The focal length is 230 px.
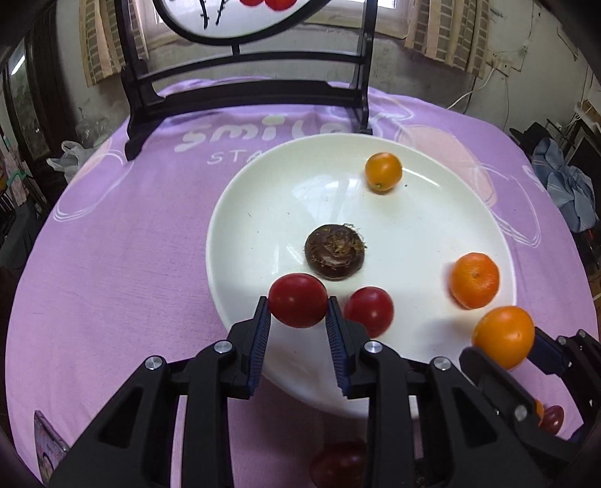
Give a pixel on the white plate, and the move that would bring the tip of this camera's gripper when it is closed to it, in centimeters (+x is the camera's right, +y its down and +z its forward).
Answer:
[240,210], offset (-4.5, -6.4, 4.8)

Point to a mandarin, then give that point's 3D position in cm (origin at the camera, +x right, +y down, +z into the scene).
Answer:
[475, 279], at (13.0, 2.3, 13.0)

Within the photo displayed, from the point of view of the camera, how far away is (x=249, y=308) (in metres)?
0.138

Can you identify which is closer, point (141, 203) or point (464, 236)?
point (464, 236)

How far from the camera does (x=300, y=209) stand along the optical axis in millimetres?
200

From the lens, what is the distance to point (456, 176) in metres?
0.197

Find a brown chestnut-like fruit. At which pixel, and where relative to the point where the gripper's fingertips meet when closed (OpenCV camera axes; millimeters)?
(334, 256), offset (24, -28, 18)

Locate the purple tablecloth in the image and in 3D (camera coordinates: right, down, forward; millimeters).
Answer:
(112, 244), at (-185, -2, 178)

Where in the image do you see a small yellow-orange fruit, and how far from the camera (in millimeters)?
(382,172), 195 millimeters

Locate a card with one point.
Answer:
(46, 445)

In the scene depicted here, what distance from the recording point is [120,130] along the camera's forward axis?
1.002 ft

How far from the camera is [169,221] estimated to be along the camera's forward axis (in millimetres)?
194

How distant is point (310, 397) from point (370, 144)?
0.237 meters

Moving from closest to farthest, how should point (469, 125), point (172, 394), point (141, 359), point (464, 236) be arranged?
point (172, 394), point (141, 359), point (464, 236), point (469, 125)

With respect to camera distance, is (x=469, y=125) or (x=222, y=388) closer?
(x=222, y=388)

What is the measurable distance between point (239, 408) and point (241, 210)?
0.483 ft

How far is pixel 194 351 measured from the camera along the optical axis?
13.7cm

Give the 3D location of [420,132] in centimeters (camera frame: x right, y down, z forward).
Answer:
(18.6, -17.2, 28.0)

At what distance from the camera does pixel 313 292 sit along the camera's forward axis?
0.112 metres

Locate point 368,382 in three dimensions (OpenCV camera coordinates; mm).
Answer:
(24, 45, 65)

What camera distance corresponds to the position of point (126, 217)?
0.196 m

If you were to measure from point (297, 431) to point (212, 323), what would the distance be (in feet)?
0.309

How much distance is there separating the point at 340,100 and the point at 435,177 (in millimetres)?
171
